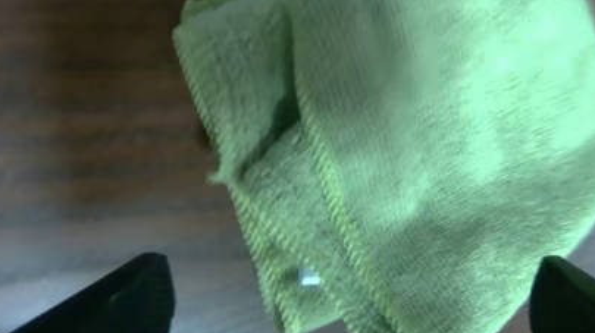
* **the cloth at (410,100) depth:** 14.2 cm.
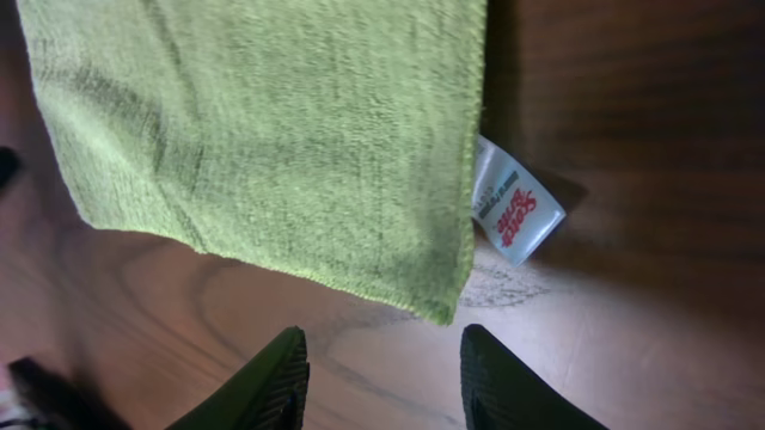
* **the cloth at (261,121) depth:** 15.0 cm.
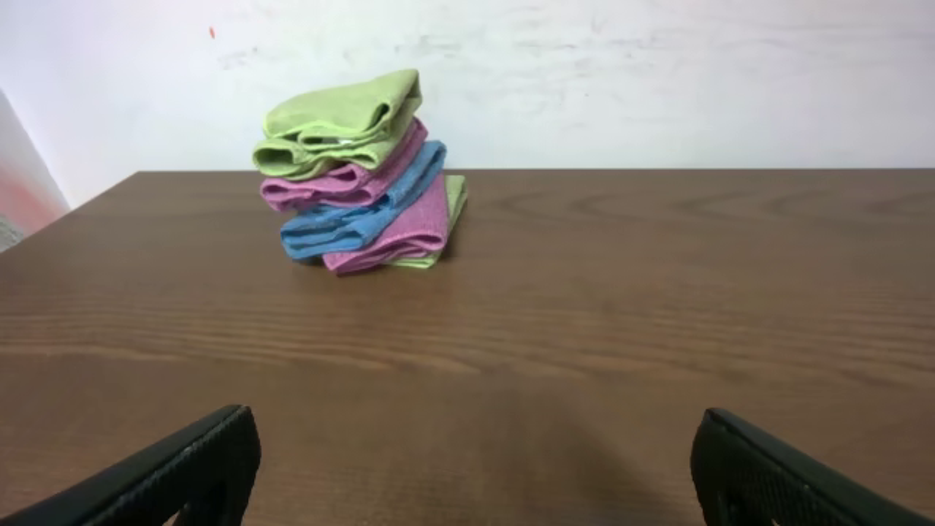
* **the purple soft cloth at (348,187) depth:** 38.9 cm.
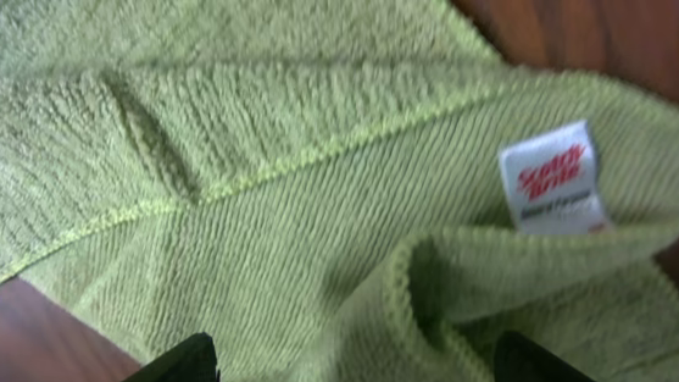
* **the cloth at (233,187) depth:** 11.4 cm.
